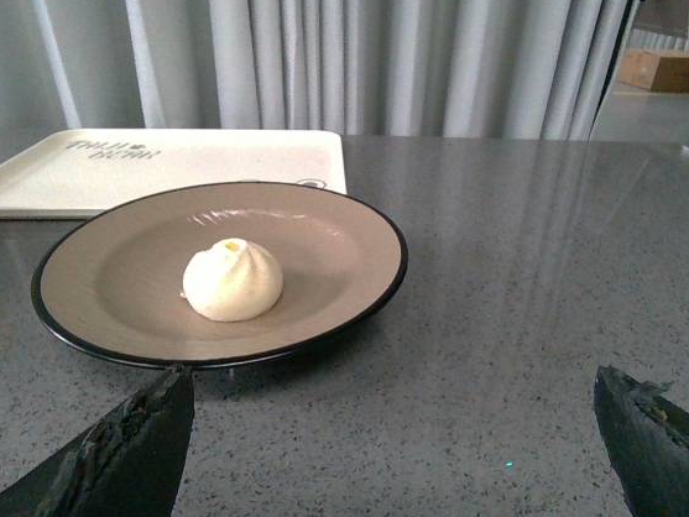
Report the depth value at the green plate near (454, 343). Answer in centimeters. I don't see the green plate anywhere in the frame.
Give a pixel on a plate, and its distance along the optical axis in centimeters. (332, 246), 35.2 cm
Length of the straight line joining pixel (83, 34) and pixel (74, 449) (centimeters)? 76.0 cm
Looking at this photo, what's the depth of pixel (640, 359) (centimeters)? 29.7 cm
